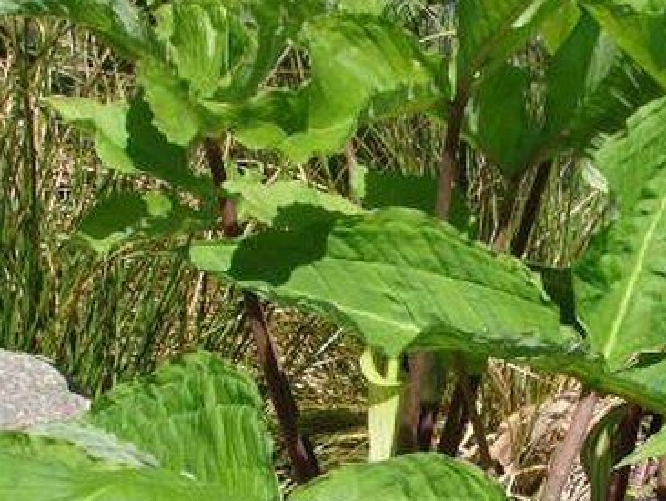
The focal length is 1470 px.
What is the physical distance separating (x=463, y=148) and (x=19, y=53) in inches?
44.1

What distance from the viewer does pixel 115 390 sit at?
50.5 inches

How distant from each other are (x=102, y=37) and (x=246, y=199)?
7.9 inches

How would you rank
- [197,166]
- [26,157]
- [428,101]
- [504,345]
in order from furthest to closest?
[197,166] → [26,157] → [428,101] → [504,345]

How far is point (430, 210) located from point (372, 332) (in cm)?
42

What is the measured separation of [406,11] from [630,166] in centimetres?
312

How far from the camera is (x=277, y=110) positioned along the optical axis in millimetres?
1265

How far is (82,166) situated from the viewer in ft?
9.46

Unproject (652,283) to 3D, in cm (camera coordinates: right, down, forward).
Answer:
(28, 3, 128)

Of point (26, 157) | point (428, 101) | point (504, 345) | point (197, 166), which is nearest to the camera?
point (504, 345)

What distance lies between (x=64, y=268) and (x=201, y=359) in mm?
1362

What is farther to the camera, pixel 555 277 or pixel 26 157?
pixel 26 157

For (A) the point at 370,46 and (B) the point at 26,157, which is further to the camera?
(B) the point at 26,157

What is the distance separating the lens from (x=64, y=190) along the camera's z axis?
9.71 ft

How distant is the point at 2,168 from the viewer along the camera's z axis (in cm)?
274

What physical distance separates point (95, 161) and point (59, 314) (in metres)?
0.49

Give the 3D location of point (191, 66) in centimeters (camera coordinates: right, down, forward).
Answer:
(-13, -17, 138)

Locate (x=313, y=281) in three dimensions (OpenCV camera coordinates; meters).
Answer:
(-0.02, 0.03, 1.26)

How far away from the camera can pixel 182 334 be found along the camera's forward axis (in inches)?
108

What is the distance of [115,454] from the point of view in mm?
1204

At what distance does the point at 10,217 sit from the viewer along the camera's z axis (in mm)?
2607

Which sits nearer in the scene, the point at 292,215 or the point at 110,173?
the point at 292,215

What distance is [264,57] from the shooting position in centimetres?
130
